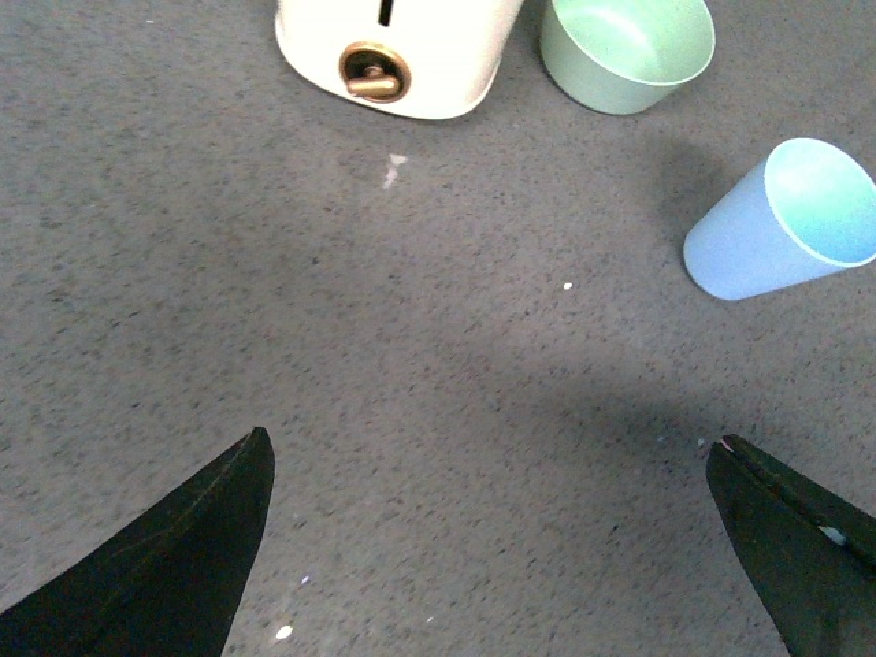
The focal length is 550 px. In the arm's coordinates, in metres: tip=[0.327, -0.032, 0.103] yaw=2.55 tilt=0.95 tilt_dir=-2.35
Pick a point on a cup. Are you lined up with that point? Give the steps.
Cup: at (776, 225)
Going straight down, the gripper lands at: (353, 521)
Error right in the picture ≈ 0.189 m
Error up in the picture ≈ 0.143 m
Picture right, in the arm's axes = (cos(yaw), sin(yaw)) = (cos(2.55), sin(2.55)) = (-0.830, 0.558)
Picture up, in the arm's axes = (-sin(yaw), cos(yaw)) = (-0.558, -0.830)
Move = error right × picture right + error up × picture up = 0.189 × (-0.830, 0.558) + 0.143 × (-0.558, -0.830) = (-0.237, -0.013) m
New position = tip + move = (0.327, -0.032) + (-0.237, -0.013) = (0.090, -0.045) m
Length of the move = √((-0.237)² + (-0.013)²) = 0.237 m
Lined up (within 0.02 m)? 0.237 ≥ 0.02, so no
